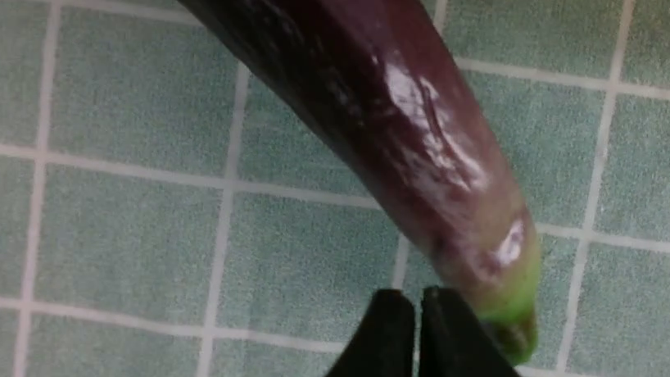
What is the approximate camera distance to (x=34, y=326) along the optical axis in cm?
20.0

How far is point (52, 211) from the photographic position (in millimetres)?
195

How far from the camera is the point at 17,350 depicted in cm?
20.1

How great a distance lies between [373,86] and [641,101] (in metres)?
0.081

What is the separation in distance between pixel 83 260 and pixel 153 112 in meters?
0.042

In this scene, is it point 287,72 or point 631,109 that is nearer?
point 287,72

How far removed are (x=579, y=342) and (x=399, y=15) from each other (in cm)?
10.3

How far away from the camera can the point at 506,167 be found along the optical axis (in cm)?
16.6

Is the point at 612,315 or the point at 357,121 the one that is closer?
the point at 357,121

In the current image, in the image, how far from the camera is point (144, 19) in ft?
0.613

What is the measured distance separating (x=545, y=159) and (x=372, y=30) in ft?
0.219

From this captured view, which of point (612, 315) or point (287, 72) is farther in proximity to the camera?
point (612, 315)

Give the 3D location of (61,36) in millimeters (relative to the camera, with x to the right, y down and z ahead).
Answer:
(-67, -38, 189)

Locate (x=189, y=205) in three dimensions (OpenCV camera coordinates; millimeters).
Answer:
(-37, 4, 193)

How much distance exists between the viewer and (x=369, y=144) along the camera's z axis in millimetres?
154

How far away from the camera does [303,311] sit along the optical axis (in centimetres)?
19.7

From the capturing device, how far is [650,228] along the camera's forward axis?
190 mm

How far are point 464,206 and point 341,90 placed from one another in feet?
0.119

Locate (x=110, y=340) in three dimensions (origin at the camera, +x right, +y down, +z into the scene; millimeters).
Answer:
(-57, 39, 200)

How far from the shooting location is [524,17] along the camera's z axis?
0.184 m

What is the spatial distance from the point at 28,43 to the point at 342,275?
0.319 ft
